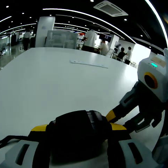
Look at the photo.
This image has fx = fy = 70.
Point (111, 33) and the white table at (44, 80): distance? Use cm. Digits only. 658.8
how far between point (52, 63) and point (131, 73)
Use cm. Digits only. 68.0
Of the two, point (111, 33) and the white table at (44, 80), which one is farther back? point (111, 33)
Less than 380 cm between the lens and point (112, 44)? nope
Compute the depth of point (52, 63) in camera coordinates. Use cm. Digits only. 34.1
